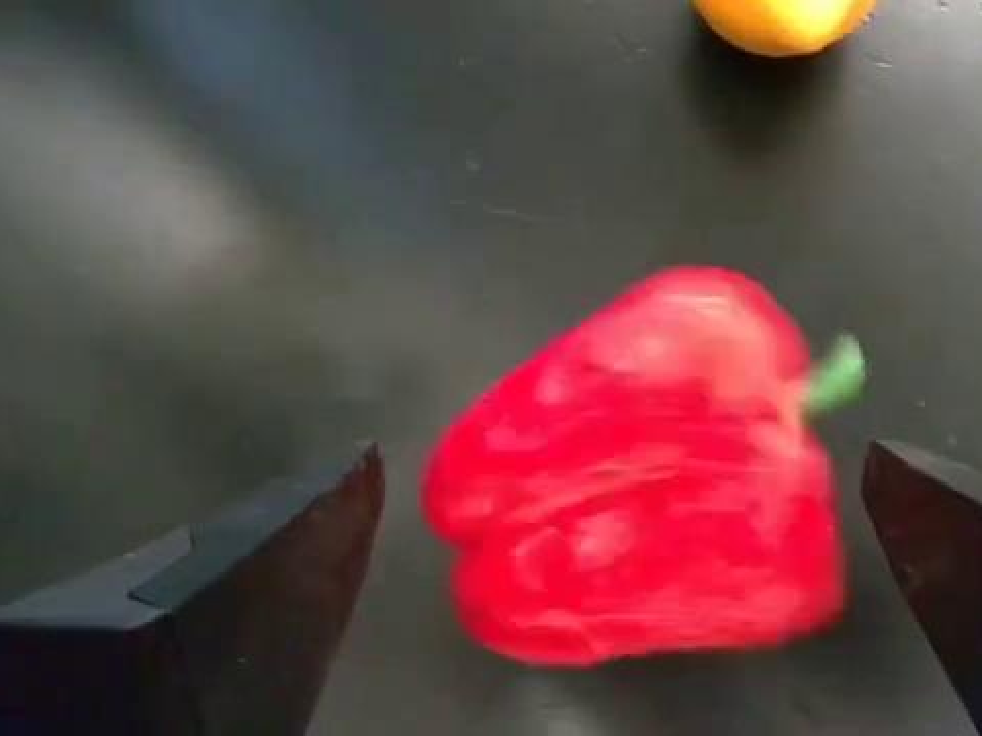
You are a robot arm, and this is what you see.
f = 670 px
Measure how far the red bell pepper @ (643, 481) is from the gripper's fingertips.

I'd put it at 2 millimeters.

